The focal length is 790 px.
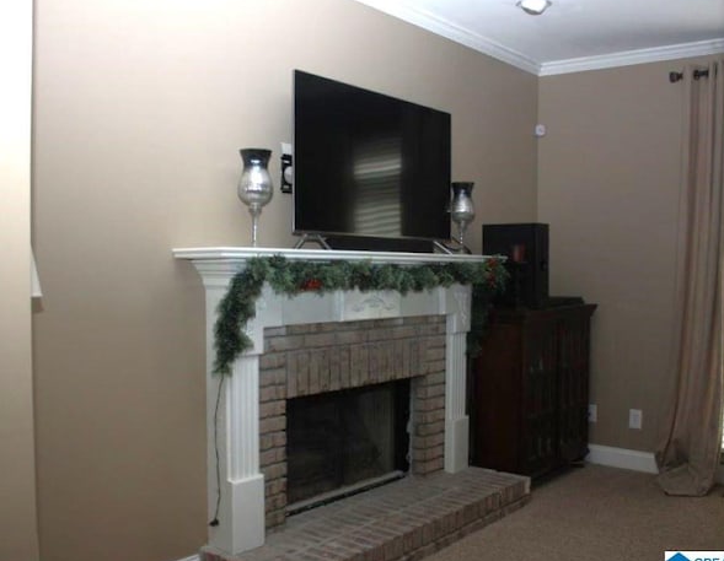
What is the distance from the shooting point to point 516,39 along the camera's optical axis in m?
4.45

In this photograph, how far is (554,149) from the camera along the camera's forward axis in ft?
16.5

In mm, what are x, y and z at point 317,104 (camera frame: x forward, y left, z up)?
(3250, 181, 720)

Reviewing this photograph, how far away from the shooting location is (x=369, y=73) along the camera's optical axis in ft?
12.3

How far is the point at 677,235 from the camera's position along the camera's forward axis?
4434 mm

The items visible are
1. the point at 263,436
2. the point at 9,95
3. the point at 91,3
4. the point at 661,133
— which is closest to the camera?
the point at 9,95

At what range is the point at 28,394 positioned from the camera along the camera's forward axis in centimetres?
228

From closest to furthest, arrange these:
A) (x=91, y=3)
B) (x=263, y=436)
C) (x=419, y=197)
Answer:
(x=91, y=3) → (x=263, y=436) → (x=419, y=197)

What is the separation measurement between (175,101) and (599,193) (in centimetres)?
290

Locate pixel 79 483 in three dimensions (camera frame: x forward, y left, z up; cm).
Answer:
(264, 94, -68)

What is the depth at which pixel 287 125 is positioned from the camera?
11.0ft

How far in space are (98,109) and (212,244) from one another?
653 mm

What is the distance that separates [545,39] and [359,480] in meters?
2.62

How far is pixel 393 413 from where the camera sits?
3.95 meters

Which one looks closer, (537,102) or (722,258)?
(722,258)

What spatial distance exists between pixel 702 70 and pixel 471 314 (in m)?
1.88

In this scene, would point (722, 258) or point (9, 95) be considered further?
point (722, 258)

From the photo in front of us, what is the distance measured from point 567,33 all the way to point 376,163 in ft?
5.10

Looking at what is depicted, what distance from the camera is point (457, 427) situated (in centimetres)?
406

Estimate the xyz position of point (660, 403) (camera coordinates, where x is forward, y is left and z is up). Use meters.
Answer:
(4.62, -1.74, -0.72)

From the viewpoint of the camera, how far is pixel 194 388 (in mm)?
2993

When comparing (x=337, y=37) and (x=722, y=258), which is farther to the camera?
(x=722, y=258)

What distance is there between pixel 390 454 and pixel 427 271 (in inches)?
37.5
